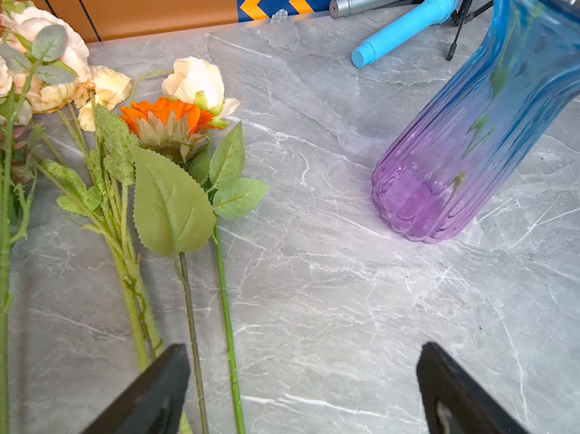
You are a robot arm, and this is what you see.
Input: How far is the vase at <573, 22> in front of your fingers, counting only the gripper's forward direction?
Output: 83mm
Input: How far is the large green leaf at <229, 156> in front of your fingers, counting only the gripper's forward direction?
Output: 200mm
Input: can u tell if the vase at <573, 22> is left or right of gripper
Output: right
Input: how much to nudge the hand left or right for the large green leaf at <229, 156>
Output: 73mm to the left
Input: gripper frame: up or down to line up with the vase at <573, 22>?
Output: up
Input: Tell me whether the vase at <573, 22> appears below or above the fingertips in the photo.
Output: above
